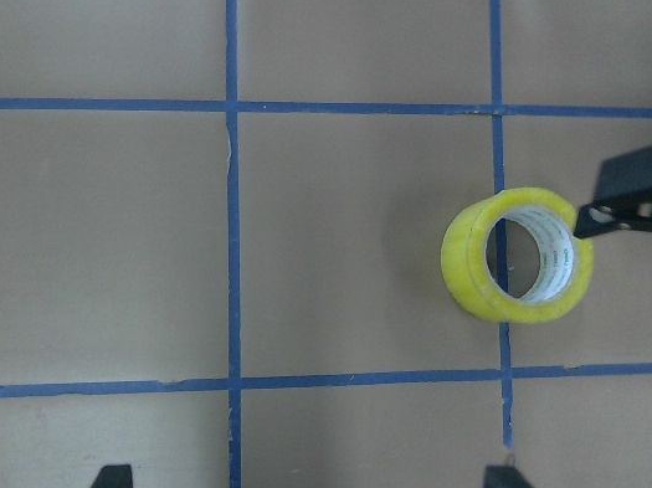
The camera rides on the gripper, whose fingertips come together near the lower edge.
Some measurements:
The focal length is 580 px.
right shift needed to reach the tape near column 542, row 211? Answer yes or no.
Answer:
yes
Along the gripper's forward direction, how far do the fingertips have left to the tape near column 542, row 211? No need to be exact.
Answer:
13 inches
